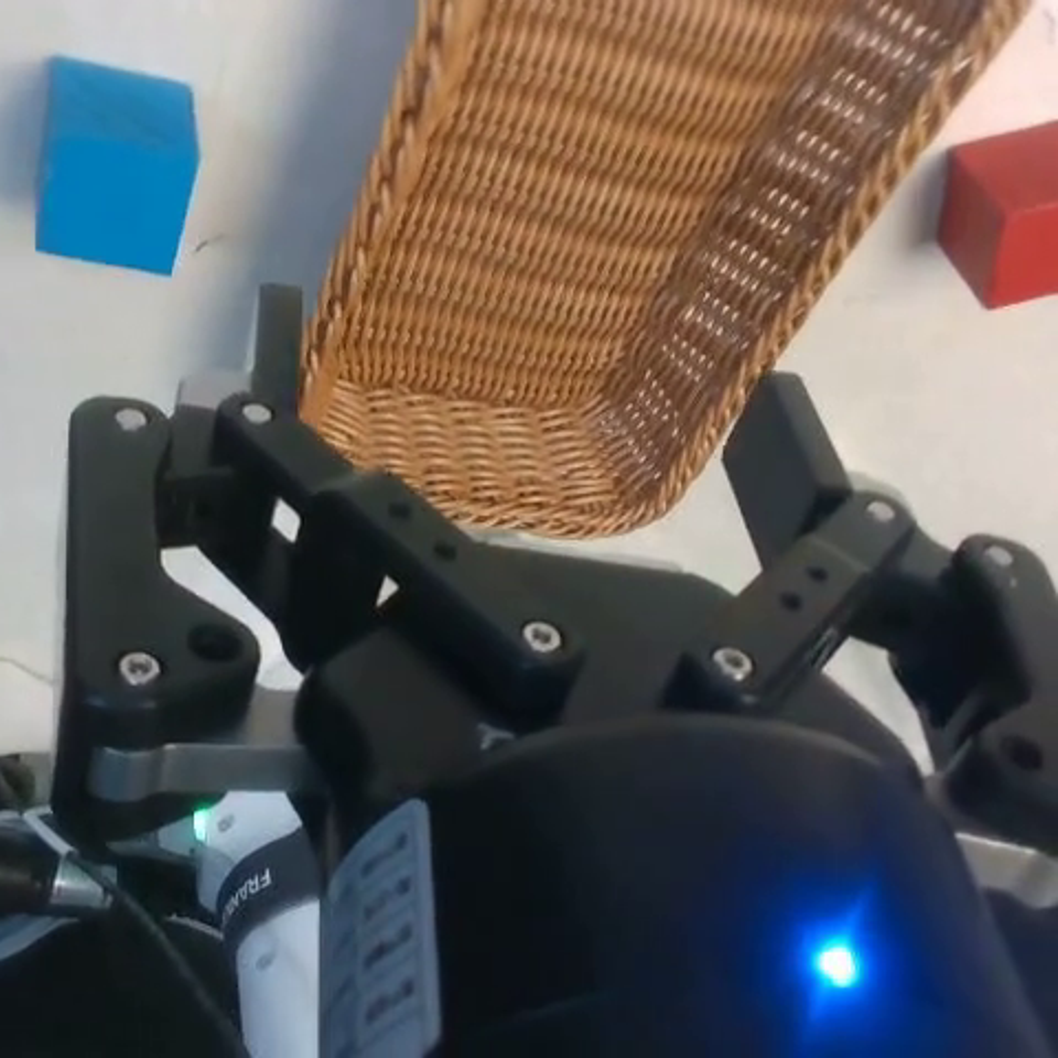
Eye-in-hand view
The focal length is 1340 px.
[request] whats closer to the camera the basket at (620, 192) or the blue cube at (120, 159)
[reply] It's the blue cube.
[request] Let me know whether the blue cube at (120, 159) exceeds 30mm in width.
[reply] yes
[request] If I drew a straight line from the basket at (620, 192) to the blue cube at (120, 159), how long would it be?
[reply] It comes to 19.9cm.
